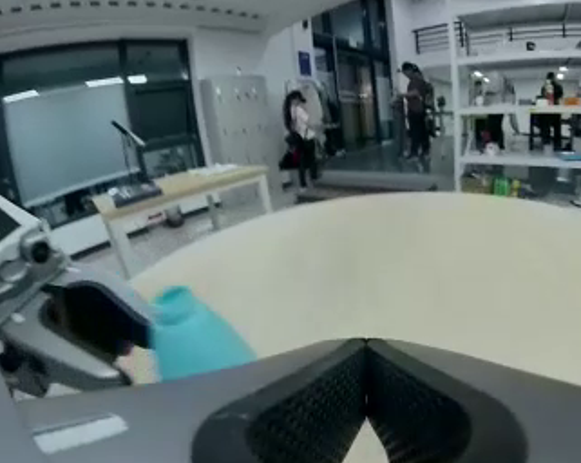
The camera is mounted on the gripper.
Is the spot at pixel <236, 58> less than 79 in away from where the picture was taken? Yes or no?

No

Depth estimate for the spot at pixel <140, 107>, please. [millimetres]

3500 mm

